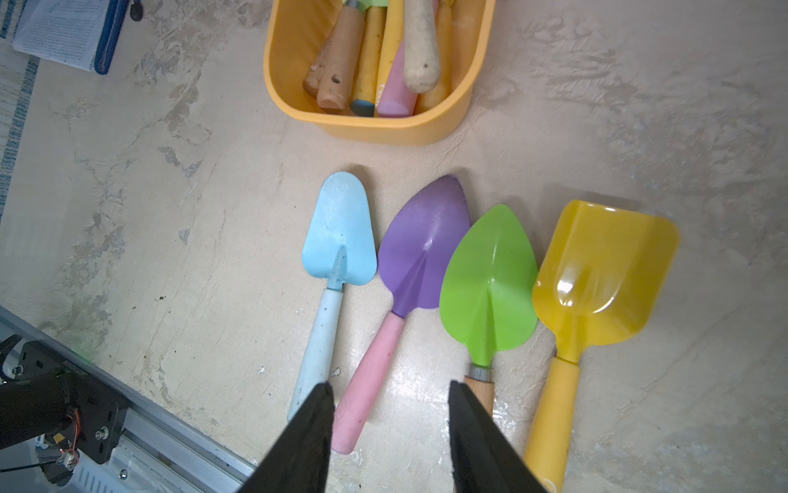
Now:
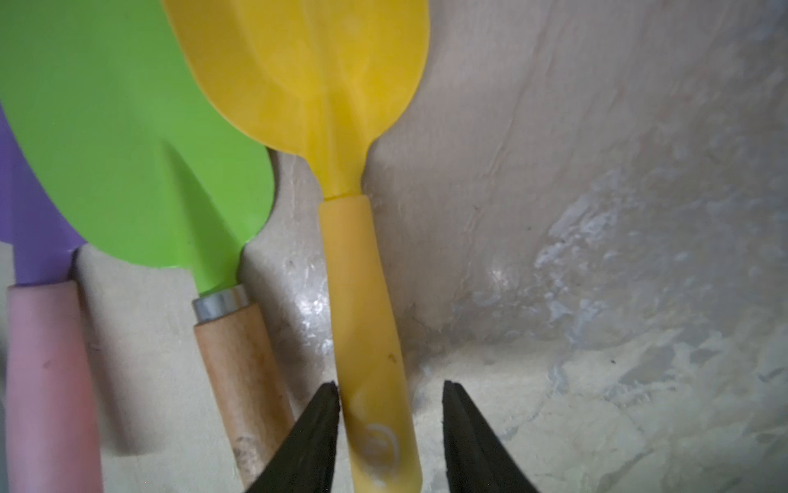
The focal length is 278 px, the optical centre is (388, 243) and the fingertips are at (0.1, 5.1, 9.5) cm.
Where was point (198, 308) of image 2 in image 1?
[471, 370]
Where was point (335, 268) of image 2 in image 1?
[554, 391]
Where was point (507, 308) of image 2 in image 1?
[630, 466]
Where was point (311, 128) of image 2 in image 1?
[564, 324]
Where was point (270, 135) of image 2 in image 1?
[543, 316]
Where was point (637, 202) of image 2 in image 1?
[730, 450]
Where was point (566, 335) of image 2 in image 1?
out of view
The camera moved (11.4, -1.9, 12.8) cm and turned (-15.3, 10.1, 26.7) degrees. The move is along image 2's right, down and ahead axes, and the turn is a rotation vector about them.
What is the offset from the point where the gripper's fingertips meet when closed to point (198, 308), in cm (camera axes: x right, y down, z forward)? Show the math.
In image 1: (471, 370)
Lens distortion: small
With the camera's turn undone = (471, 370) rotated by (15.3, -10.1, -26.7) degrees = (444, 253)
Shift in x = 444 - 198 = 246 px
Pixels from centre = 444 - 388 = 56 px
Depth = (focal length × move right - pixels from centre × move ahead) / shift = (278 × 11.4 - 56 × 12.8) / 246 = (3169.2 - 716.8) / 246 = 2452.4 / 246 = 10.0 cm
Right of the camera = (x - centre x) × depth / focal length = (198 - 388) × 10.0 / 278 = -6.8 cm
Down from the camera = (y - centre y) × depth / focal length = (308 - 243) × 10.0 / 278 = 2.3 cm
From the fingertips = (right, down, depth) - fingertips = (-6.8, 2.3, 10.0) - (0.1, 5.1, 9.5) = (-6.9, -2.8, 0.5) cm
Between the fingers? no
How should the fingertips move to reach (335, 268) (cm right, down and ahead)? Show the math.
In image 1: (554, 391)
Lens distortion: small
With the camera's turn undone = (554, 391) rotated by (15.3, -10.1, -26.7) degrees = (512, 235)
Shift in x = 512 - 335 = 177 px
Pixels from centre = 512 - 388 = 124 px
Depth = (focal length × move right - pixels from centre × move ahead) / shift = (278 × 11.4 - 124 × 12.8) / 177 = (3169.2 - 1587.2) / 177 = 1582 / 177 = 8.9 cm
Right of the camera = (x - centre x) × depth / focal length = (335 - 388) × 8.9 / 278 = -1.7 cm
Down from the camera = (y - centre y) × depth / focal length = (268 - 243) × 8.9 / 278 = 0.8 cm
From the fingertips = (right, down, depth) - fingertips = (-1.7, 0.8, 8.9) - (0.1, 5.1, 9.5) = (-1.8, -4.3, -0.6) cm
Between the fingers? no
